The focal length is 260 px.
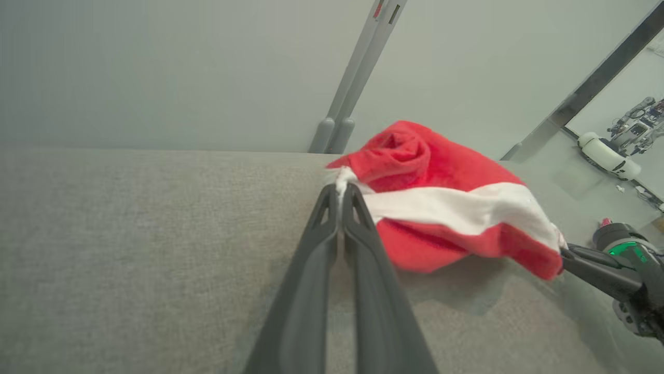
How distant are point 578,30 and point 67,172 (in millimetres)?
1157

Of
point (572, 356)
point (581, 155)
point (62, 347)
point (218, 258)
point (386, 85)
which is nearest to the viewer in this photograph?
point (62, 347)

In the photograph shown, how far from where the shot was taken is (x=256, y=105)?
0.508 metres

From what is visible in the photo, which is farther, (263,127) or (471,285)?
(263,127)

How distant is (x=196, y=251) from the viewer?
0.151 metres

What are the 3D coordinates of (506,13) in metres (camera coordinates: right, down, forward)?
(0.408, -0.386, 0.580)

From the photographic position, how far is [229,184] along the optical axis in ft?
0.660

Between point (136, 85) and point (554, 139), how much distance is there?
358.1cm

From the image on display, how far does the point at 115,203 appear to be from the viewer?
15.6 centimetres

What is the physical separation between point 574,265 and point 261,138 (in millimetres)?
545

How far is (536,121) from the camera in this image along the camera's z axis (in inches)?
40.19

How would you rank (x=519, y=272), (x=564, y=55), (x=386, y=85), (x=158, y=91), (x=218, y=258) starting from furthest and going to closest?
(x=564, y=55) → (x=386, y=85) → (x=158, y=91) → (x=519, y=272) → (x=218, y=258)

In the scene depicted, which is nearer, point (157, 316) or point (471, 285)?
point (157, 316)

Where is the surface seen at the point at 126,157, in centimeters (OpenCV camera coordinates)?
(-15.8, -1.4, 18.7)

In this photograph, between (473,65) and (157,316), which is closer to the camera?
(157,316)

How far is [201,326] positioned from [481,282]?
0.216m

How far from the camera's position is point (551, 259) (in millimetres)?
170

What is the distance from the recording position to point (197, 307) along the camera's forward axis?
5.10 inches

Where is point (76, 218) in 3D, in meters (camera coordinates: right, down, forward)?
(-0.151, 0.025, 0.140)

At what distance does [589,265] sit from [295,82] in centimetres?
49.9

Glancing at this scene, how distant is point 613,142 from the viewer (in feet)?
8.103

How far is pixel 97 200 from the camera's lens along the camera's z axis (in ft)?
0.502

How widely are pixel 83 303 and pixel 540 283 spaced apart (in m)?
0.357
